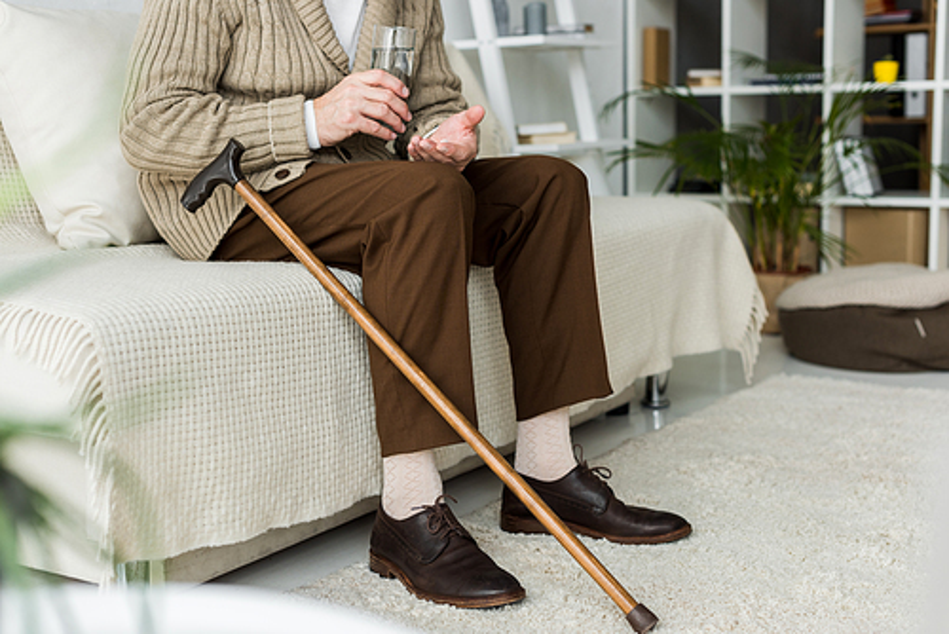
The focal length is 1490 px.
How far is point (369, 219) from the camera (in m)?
2.072
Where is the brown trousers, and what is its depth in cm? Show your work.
Pixel: (431, 278)
Opposite edges: (268, 194), (602, 346)
Size in pixels = sqrt((602 - 268)^2 + (346 - 194)^2) = 367 px
True size ≈ 52.7 cm
Depth = focal length * true size / size in pixels = 1490 * 52.7 / 367 = 214.0 cm
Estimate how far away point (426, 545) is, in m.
2.029
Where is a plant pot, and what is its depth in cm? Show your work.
Pixel: (773, 295)
Opposite edges: (765, 333), (781, 274)
Size in pixels = sqrt((781 - 765)^2 + (333 - 274)^2) = 61 px
True size ≈ 15.9 cm
Depth = focal length * true size / size in pixels = 1490 * 15.9 / 61 = 388.4 cm
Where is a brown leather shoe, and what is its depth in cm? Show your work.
Pixel: (591, 511)
Opposite edges: (503, 496), (691, 528)
Size in pixels = sqrt((691 - 503)^2 + (528 - 496)^2) = 191 px
True size ≈ 28.2 cm
Depth = focal length * true size / size in pixels = 1490 * 28.2 / 191 = 220.0 cm
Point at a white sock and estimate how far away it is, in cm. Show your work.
Pixel: (545, 447)
Opposite edges: (538, 479), (553, 410)
Size in pixels = sqrt((553 - 538)^2 + (479 - 410)^2) = 71 px
True size ≈ 10.4 cm
Depth = focal length * true size / size in pixels = 1490 * 10.4 / 71 = 218.3 cm
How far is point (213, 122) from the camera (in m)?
2.117
